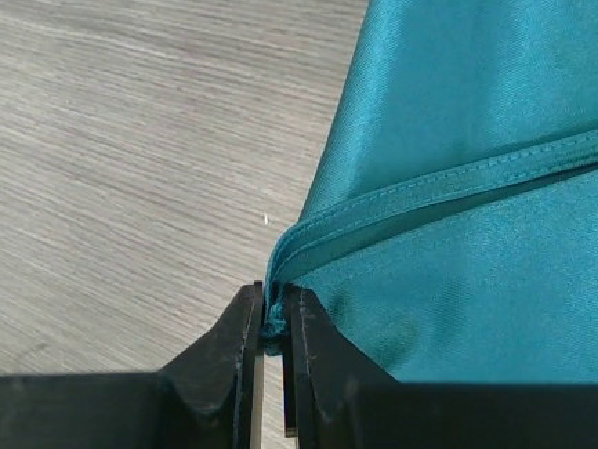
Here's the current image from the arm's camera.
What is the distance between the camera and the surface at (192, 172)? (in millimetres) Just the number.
216

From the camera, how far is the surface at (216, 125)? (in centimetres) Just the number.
20.6

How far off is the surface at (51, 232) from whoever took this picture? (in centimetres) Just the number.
26.3

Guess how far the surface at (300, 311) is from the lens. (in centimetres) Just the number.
12.3

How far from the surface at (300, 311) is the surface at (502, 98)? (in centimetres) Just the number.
8.5

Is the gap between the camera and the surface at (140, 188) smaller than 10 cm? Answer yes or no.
No.

